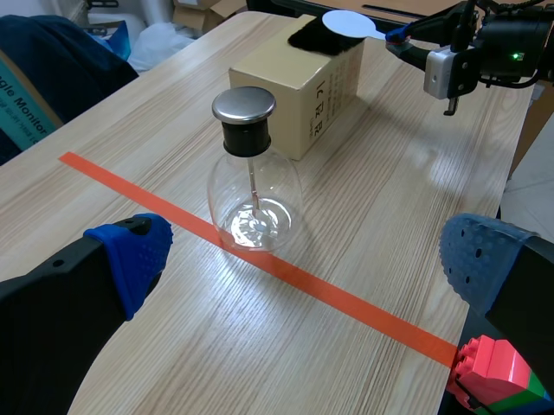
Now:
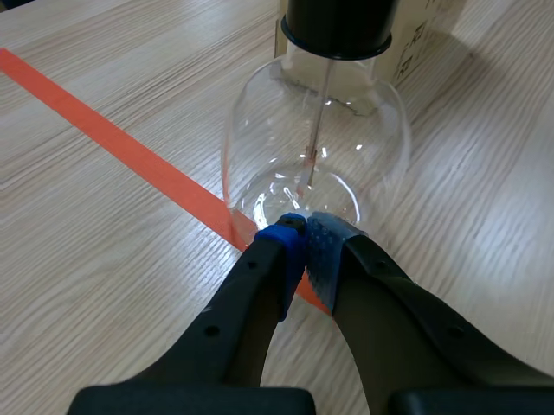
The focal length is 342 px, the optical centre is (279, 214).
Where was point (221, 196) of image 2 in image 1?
[212, 223]
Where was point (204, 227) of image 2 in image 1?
[205, 241]
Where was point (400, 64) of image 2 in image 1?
[313, 128]
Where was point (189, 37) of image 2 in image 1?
[183, 125]
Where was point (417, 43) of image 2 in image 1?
[322, 114]
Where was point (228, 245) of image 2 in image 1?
[219, 249]
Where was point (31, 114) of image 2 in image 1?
[95, 190]
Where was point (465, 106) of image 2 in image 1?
[362, 145]
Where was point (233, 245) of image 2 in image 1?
[222, 249]
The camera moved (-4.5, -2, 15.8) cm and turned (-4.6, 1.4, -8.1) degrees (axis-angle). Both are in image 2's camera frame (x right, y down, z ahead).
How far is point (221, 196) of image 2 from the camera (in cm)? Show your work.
Match in image 1: (212, 223)
Lens distortion: small
Without the rotation = (212, 223) rotated by (4.6, -1.4, 8.1) degrees = (204, 185)
Disparity in x = 204 - 221 = -17 px
Pixels from centre = 204 - 279 = -75 px
Depth = (focal length * move right - pixels from centre * move ahead) / disparity = (342 * (-4.5) - (-75) * 15.8) / (-17) = (-1539 - (-1185)) / (-17) = -354 / (-17) = 20.8 cm
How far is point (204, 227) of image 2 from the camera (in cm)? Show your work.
Match in image 1: (205, 241)
Lens distortion: small
Without the rotation = (205, 241) rotated by (4.6, -1.4, 8.1) degrees = (195, 202)
Disparity in y = 202 - 227 = -25 px
Pixels from centre = 202 - 214 = -12 px
Depth = (focal length * move down - pixels from centre * move ahead) / disparity = (342 * (-2) - (-12) * 15.8) / (-25) = (-684 - (-189.6)) / (-25) = -494.4 / (-25) = 19.8 cm
